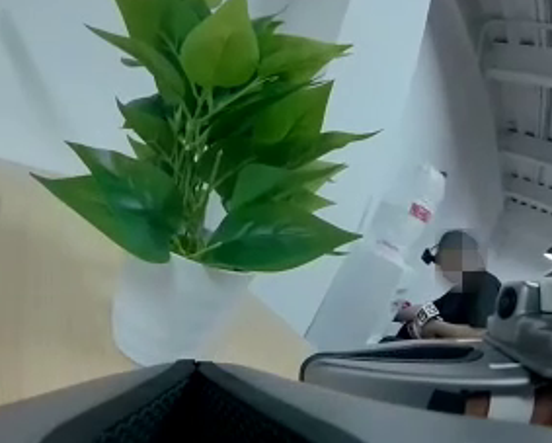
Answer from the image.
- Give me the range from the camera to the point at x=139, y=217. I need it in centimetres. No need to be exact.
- Depth: 15 centimeters.
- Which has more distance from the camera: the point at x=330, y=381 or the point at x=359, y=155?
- The point at x=359, y=155 lies farther out.
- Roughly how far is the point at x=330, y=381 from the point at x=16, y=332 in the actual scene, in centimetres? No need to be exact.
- They're about 20 centimeters apart.
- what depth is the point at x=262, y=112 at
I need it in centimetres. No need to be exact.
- The depth is 19 centimeters.
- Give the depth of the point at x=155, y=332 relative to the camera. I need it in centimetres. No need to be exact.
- Roughly 18 centimeters from the viewpoint.
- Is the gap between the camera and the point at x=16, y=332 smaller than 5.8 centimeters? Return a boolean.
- false
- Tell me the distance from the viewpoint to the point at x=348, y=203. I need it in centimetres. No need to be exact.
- Looks like 114 centimeters.
